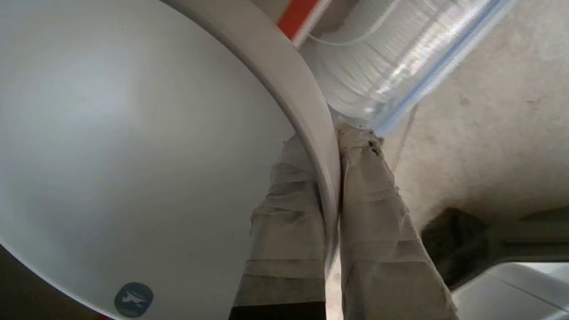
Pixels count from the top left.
Input: depth of the surface at x=68, y=94
Output: 5.8 in or so.
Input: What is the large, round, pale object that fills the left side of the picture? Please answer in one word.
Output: Plate
Input: I want to know how far the dish near x=95, y=133 is from the camera.
Output: Depth: 6.2 in.
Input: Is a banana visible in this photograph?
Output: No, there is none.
Input: Distance of the surface at x=79, y=89 from the lens?
Output: 5.8 in, roughly.
Input: In three-dimensional space, how far apart are the surface at x=525, y=66 and the dish near x=95, y=133?
Output: Around 23.8 in.
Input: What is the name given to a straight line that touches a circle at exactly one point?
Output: Such a line is called a tangent.
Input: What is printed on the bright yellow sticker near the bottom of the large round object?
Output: The sticker is not bright yellow; it is dark blue and bears a light symbol.
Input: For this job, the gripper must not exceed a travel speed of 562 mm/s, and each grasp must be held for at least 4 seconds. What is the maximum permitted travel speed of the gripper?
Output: 562 mm/s
